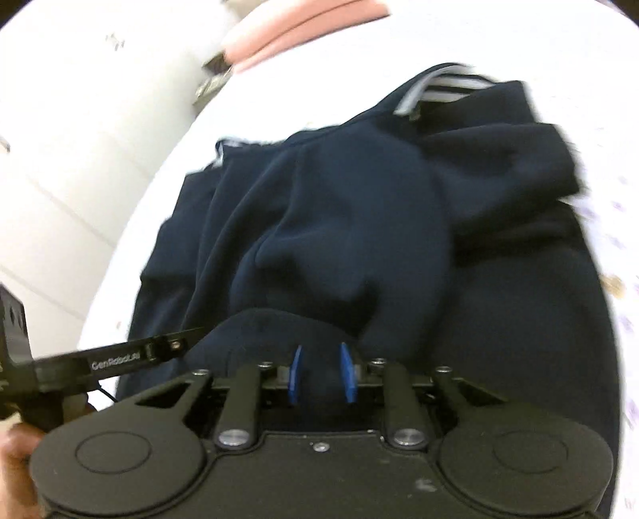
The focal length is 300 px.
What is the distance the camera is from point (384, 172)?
214 millimetres

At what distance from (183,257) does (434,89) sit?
0.323 m

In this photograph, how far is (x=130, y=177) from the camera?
116.8cm

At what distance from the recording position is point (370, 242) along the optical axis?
190 mm

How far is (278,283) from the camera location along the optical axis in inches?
8.43

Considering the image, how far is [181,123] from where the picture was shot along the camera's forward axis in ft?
4.748

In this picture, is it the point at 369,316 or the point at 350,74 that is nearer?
the point at 369,316

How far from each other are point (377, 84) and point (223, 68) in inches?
63.21

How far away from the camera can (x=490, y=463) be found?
4.5 centimetres

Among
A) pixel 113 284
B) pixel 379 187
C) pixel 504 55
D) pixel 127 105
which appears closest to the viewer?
pixel 379 187

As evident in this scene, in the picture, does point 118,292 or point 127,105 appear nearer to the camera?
point 118,292

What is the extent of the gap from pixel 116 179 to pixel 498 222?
58.35 inches

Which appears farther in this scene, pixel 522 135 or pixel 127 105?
pixel 127 105

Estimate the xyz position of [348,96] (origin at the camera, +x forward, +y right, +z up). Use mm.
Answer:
(393, 38, 272)

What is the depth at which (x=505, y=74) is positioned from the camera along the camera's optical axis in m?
0.276

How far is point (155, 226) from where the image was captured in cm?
45.4

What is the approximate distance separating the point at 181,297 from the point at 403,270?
227 mm

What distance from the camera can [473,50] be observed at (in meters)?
0.338

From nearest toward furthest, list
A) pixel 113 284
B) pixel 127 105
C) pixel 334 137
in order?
pixel 334 137 < pixel 113 284 < pixel 127 105

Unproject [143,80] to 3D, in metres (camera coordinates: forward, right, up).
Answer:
(1.144, -0.995, 1.079)

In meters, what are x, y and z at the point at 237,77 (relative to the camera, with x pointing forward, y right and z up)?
(0.832, -0.299, 0.687)

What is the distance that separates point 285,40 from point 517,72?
2.644 ft

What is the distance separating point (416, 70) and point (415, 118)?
0.710 feet
